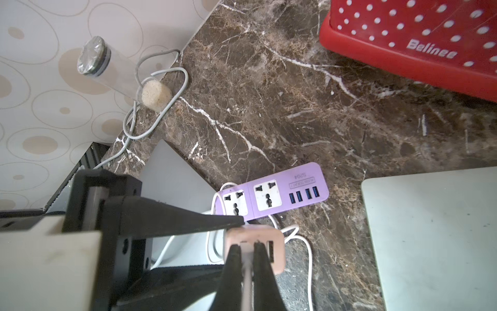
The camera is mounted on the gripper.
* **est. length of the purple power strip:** 0.14 m
